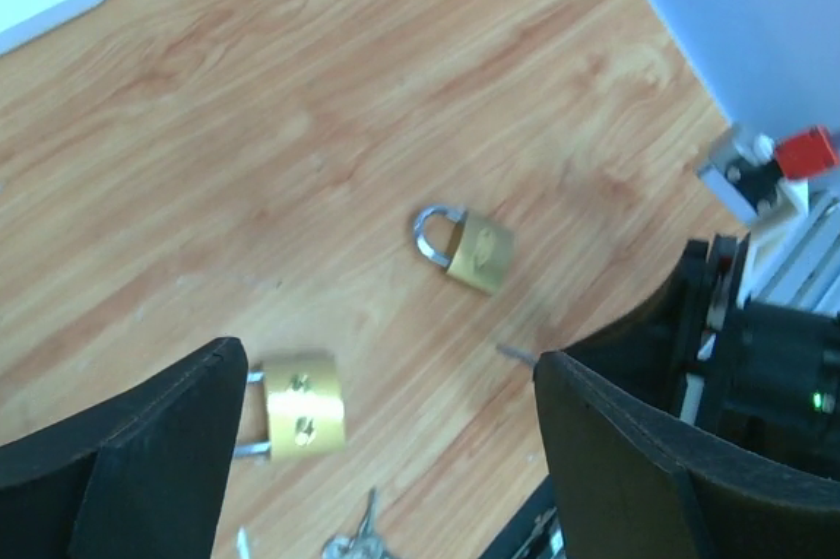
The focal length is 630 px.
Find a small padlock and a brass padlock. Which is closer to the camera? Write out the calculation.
Small padlock: at (301, 384), depth ≈ 36.8 cm
Brass padlock: at (478, 254), depth ≈ 42.9 cm
Compare the depths: 36.8 < 42.9
Closer to the camera: small padlock
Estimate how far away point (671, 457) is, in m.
0.082
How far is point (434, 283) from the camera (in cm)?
43.0
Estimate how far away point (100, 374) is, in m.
0.340
